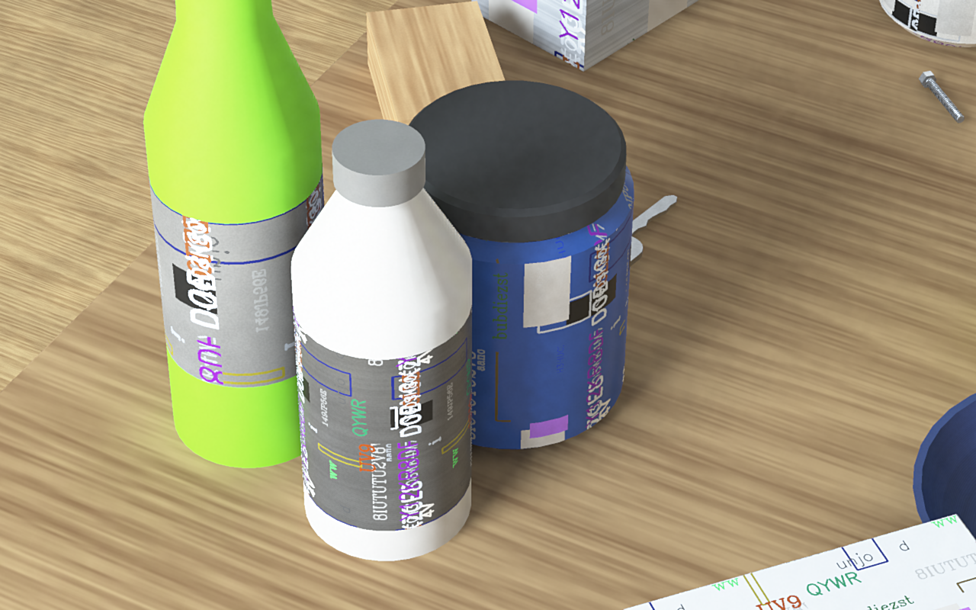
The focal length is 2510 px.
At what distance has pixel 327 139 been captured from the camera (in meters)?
1.076

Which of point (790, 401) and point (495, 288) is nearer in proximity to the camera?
point (495, 288)

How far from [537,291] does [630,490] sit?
9.0 centimetres

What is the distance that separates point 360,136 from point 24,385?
216mm

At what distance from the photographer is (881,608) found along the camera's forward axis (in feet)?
2.547

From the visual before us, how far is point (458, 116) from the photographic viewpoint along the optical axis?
2.943 feet

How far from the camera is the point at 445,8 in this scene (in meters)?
1.104

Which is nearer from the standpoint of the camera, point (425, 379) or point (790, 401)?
point (425, 379)

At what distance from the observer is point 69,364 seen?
3.167 feet

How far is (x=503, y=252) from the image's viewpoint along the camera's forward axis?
34.09 inches

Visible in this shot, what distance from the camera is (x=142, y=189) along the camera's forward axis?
222.1cm

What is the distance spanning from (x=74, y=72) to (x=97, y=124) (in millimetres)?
89

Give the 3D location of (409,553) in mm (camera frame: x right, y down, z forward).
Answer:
(-28, 88, 887)

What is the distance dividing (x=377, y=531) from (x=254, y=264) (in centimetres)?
10.3

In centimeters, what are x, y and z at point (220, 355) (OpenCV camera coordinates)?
(-9.5, 1.8, 88.8)

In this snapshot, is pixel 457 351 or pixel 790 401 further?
pixel 790 401

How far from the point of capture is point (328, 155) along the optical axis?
1.068 metres
